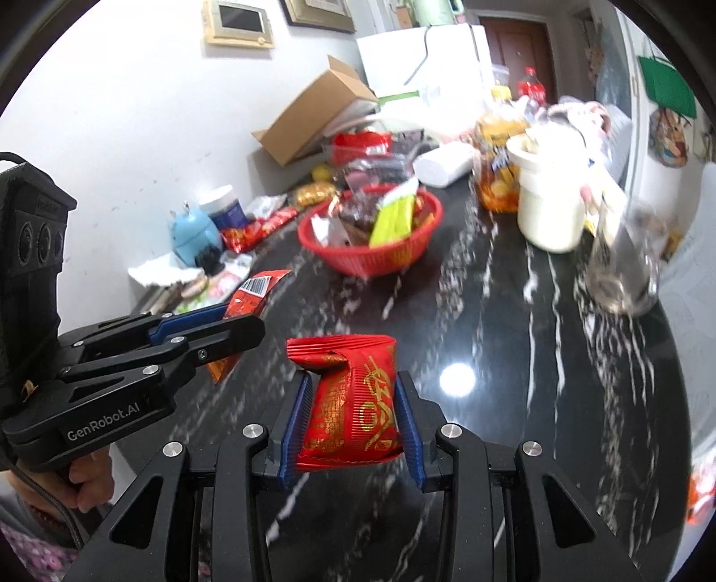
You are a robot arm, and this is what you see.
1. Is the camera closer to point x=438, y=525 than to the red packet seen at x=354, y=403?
No
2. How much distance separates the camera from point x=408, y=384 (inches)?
Roughly 4.0 inches
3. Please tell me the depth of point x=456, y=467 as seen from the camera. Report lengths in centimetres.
Roughly 6.1 centimetres
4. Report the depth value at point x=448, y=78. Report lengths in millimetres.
Roughly 479 millimetres
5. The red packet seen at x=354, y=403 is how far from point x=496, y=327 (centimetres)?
Roughly 19.8 centimetres
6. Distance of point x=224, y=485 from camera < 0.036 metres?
No
